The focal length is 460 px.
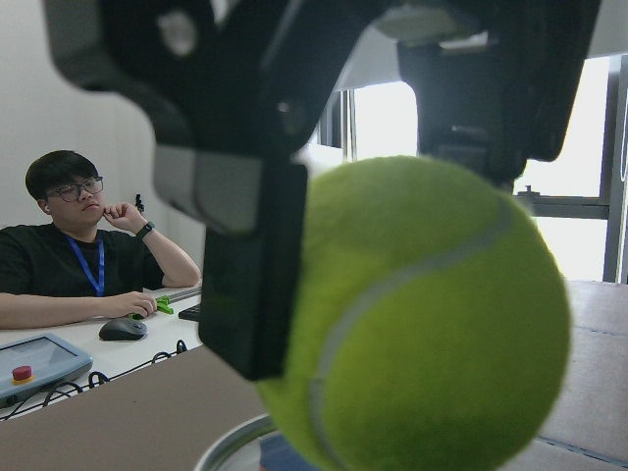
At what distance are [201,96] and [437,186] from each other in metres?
0.053

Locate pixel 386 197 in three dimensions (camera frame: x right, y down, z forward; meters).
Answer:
(0.016, -0.009, 0.100)

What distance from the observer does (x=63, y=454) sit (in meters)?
0.460

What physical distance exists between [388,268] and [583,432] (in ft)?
1.720

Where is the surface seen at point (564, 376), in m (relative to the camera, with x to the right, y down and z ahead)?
(0.058, 0.032, 0.106)

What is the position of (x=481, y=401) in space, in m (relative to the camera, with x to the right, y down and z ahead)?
(0.035, 0.034, 0.096)

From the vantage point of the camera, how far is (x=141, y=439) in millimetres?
487

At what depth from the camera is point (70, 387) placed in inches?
31.18

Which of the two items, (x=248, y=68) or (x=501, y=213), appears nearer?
(x=248, y=68)

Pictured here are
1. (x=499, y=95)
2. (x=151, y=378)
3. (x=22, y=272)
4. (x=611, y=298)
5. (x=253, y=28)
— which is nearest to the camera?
(x=253, y=28)

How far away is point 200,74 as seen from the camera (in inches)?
2.95

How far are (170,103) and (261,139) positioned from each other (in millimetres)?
16

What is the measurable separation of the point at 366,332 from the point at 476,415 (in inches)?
1.23

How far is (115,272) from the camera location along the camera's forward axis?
141.1 cm

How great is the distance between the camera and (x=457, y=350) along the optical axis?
0.301ft

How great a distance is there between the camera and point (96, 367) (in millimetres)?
892

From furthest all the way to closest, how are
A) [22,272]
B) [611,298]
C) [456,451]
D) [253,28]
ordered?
[22,272] > [611,298] > [456,451] > [253,28]

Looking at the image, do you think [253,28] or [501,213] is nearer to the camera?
[253,28]

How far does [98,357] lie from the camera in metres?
0.941

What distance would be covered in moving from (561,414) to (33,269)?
1.264m

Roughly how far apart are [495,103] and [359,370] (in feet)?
0.279

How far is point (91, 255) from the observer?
1365 millimetres
